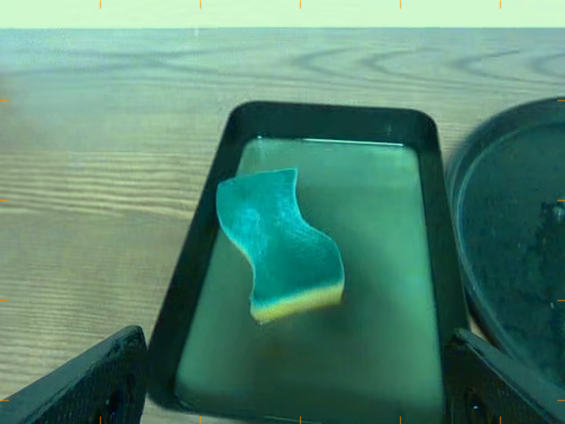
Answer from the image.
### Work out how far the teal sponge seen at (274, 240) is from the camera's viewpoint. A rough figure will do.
roughly 274 mm

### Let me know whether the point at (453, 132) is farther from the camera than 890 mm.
no

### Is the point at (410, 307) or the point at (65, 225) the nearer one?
the point at (410, 307)

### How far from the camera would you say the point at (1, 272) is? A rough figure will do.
roughly 309 mm

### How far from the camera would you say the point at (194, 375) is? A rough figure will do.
roughly 247 mm

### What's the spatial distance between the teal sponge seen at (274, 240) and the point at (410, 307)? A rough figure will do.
roughly 107 mm

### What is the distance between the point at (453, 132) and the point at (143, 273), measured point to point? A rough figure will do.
roughly 323 mm

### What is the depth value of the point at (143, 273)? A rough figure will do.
roughly 301 mm

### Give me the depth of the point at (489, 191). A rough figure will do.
roughly 329 mm

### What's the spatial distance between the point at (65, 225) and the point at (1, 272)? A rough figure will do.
roughly 57 mm

